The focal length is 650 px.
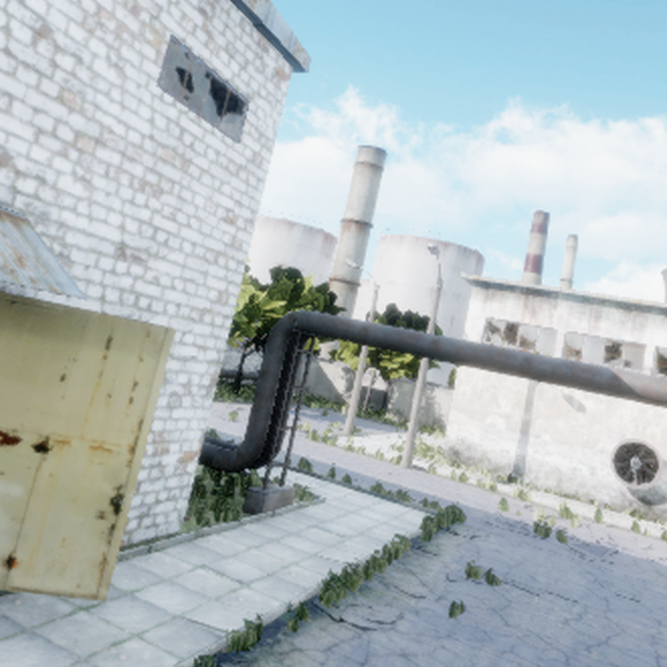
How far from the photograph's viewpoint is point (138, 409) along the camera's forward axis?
382 inches

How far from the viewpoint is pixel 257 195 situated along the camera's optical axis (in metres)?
14.9

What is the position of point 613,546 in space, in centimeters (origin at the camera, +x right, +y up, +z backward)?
(972, -714, -2391)

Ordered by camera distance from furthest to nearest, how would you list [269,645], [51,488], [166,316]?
[166,316] → [269,645] → [51,488]

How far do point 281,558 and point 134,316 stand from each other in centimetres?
620

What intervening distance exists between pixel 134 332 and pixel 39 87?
12.7 feet

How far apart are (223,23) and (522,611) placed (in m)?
13.8

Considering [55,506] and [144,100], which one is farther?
[144,100]

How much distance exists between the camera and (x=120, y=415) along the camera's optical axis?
31.6 feet

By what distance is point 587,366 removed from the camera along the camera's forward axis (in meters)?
14.7

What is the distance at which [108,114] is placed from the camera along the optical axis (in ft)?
34.0

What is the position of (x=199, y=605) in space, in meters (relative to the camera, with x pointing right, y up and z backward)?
(-2.20, -4.30, -11.38)

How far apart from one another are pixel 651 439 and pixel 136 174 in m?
28.4

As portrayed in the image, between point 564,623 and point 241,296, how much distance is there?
30.6 m

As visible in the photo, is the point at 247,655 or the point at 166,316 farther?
the point at 166,316

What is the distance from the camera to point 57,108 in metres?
9.46

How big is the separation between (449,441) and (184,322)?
2423 cm

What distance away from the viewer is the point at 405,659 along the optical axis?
1115 cm

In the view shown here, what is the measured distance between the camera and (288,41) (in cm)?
1419

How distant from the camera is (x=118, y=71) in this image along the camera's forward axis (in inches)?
407

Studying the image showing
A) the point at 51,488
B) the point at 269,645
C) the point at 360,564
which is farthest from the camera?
the point at 360,564

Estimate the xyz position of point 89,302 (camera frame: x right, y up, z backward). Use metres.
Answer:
(-4.13, 0.61, -10.99)
